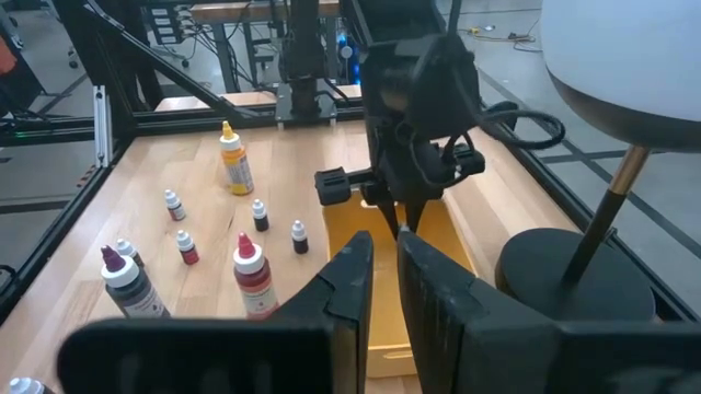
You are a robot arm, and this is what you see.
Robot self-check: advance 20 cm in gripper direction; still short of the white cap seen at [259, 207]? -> yes
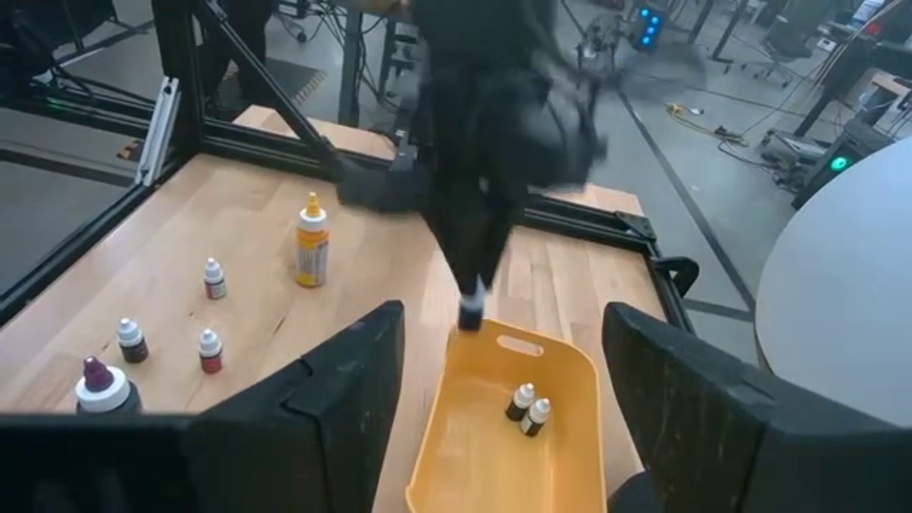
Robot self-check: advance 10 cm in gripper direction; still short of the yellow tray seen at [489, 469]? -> yes
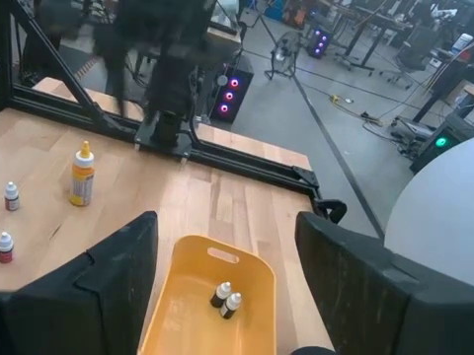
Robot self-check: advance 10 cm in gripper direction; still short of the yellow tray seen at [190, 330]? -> yes
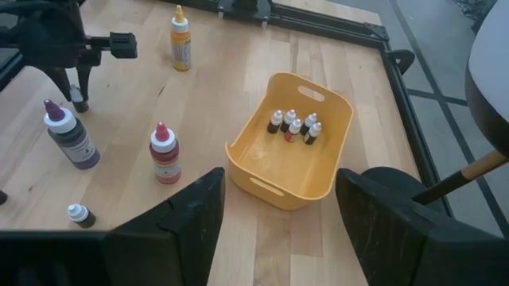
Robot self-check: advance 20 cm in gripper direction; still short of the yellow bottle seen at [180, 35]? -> yes
